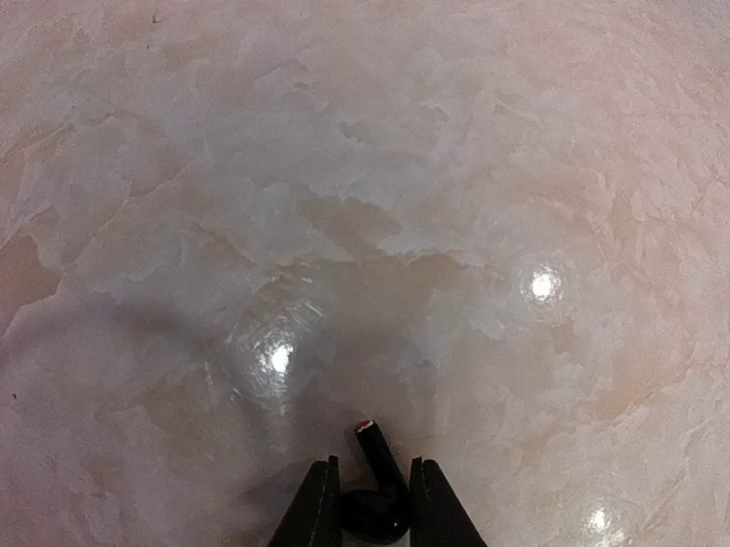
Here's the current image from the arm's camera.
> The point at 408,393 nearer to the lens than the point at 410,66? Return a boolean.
true
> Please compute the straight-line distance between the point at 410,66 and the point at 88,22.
about 0.142 meters
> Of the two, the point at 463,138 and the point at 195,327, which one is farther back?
the point at 463,138
